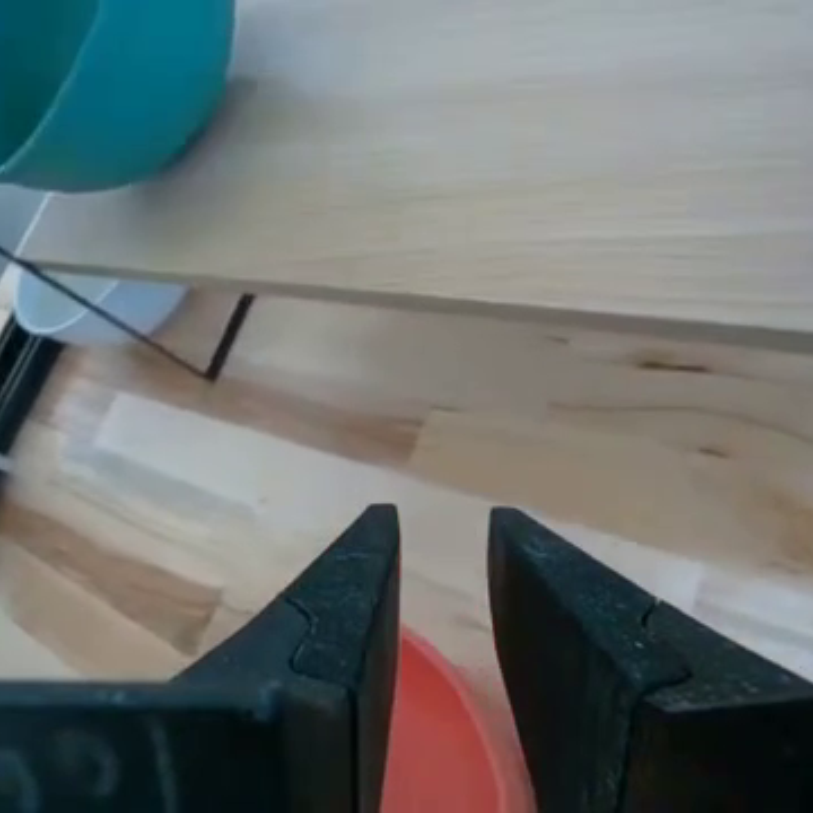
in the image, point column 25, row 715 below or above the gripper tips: Below
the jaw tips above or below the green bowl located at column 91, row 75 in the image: Below
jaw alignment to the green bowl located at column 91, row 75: Left: 11.4 cm, then up: 7.7 cm
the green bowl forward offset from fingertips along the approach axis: 19.3 cm
